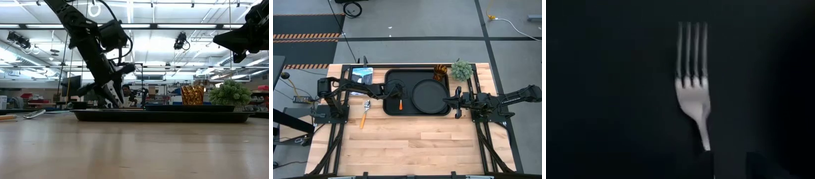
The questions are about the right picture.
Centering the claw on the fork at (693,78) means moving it 2.2 cm to the left and 3.3 cm up.
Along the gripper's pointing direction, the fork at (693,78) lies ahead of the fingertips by 4.7 cm.
